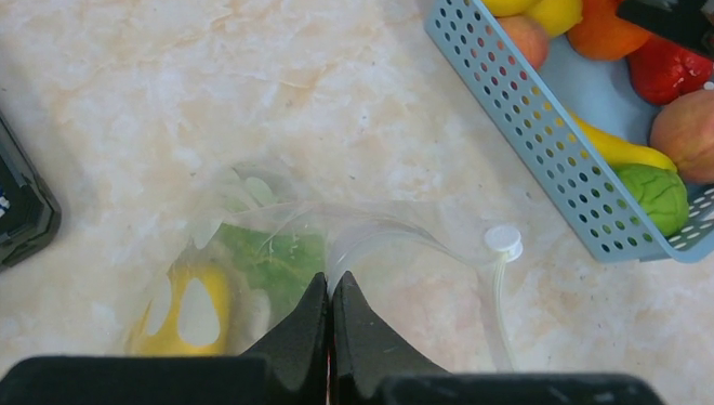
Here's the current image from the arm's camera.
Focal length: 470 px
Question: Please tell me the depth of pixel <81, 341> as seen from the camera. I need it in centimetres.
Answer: about 32 cm

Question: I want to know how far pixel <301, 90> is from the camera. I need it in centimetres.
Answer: about 41 cm

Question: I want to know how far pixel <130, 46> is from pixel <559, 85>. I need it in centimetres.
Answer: about 39 cm

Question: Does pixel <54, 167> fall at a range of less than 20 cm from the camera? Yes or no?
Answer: no

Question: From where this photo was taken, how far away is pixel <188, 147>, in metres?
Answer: about 0.38 m

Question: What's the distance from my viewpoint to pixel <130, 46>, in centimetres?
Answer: about 39 cm

